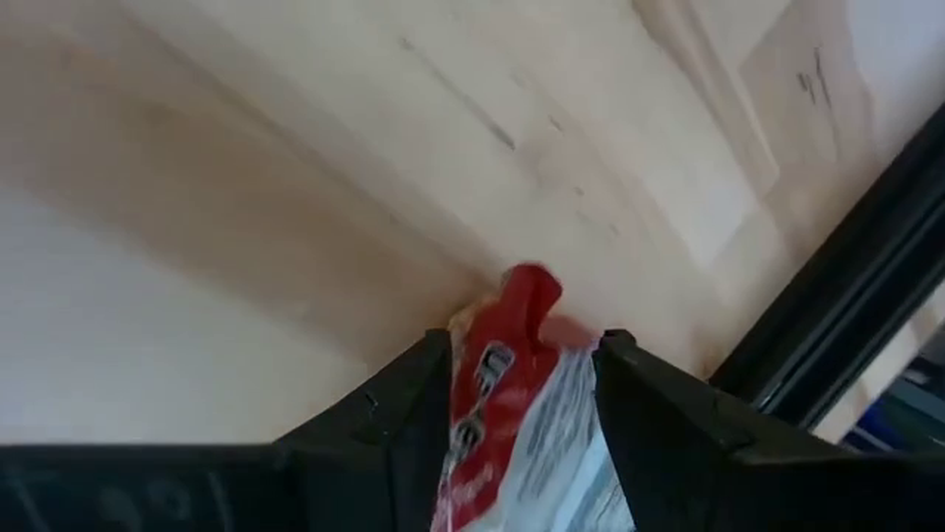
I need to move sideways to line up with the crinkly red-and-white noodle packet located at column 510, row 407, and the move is 0.4 cm to the left.
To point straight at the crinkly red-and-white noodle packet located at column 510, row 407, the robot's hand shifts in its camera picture down.
